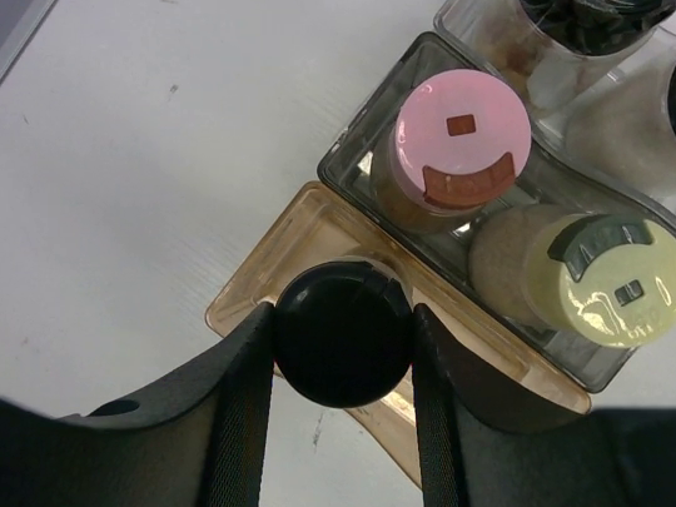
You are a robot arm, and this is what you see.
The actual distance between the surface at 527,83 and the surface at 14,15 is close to 29.4 centimetres.
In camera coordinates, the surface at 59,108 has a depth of 28.7 centimetres.
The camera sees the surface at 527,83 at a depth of 21.4 centimetres.
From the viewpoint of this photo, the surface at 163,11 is 28.2 centimetres away.
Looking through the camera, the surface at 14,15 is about 29.9 centimetres away.
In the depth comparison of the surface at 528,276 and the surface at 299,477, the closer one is the surface at 528,276.
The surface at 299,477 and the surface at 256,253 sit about 14.6 centimetres from each other.
